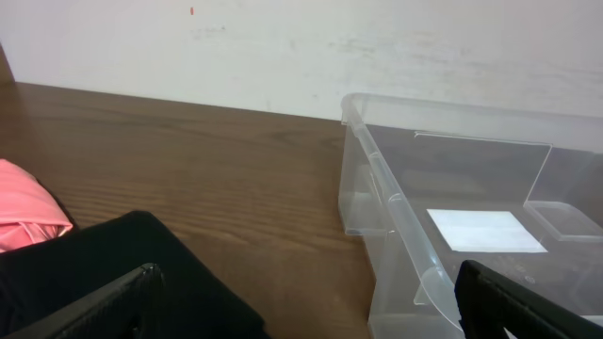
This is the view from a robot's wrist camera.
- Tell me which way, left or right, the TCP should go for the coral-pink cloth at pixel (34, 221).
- The answer is left.
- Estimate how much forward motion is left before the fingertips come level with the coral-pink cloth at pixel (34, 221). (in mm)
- Around 148 millimetres forward.
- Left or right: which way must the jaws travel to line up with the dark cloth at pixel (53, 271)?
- Confirmed: left.
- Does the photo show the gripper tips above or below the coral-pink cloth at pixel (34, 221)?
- In the photo, the gripper tips are below the coral-pink cloth at pixel (34, 221).
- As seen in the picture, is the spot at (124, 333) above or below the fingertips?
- The spot at (124, 333) appears below the fingertips in the picture.
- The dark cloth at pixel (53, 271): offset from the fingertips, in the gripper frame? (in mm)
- Shift 172 millimetres left, 82 millimetres down and 85 millimetres forward.
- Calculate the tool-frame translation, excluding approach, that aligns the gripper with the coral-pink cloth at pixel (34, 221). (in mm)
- Move 237 millimetres left and 86 millimetres down.
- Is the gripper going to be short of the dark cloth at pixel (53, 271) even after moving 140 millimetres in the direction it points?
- no
